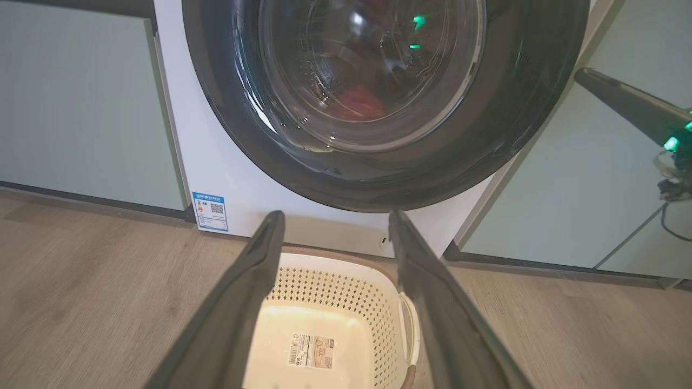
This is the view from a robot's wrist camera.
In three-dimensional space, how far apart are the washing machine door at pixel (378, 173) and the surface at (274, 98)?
8.5 inches

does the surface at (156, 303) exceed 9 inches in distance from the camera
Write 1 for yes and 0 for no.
1

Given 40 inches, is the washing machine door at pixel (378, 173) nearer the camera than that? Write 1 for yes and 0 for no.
1

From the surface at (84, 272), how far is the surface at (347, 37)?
28.1 inches

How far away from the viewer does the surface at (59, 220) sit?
24.9 inches

